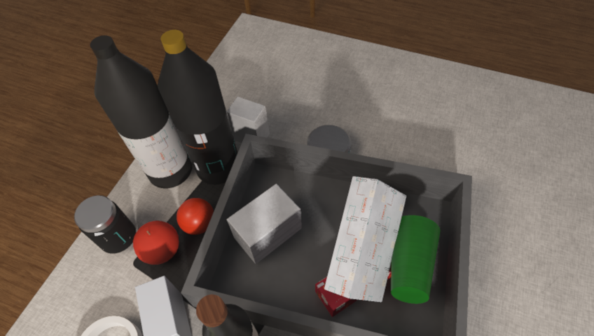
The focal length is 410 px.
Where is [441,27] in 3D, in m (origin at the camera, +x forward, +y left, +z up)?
(2.389, -0.837, 0.813)

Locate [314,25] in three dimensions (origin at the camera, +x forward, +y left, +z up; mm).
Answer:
(2440, -106, 843)

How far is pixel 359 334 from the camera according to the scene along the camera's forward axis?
1.838 ft

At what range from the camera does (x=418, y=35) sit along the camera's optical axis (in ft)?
7.74

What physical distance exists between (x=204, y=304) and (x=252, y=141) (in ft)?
1.21

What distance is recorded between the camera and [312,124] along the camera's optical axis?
86.0 centimetres

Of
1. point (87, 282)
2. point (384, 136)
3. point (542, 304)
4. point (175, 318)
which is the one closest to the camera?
point (175, 318)

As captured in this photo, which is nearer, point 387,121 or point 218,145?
point 218,145

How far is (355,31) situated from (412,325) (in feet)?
6.73

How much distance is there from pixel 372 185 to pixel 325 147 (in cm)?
23.9

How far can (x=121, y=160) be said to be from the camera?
1.95 meters

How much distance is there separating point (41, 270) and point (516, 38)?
262.0cm

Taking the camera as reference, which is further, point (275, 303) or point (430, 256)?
point (275, 303)

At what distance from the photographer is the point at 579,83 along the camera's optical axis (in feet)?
6.94

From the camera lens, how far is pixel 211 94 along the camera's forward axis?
610 mm

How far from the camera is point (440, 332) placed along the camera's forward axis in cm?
62.6

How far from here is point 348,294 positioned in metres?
0.53
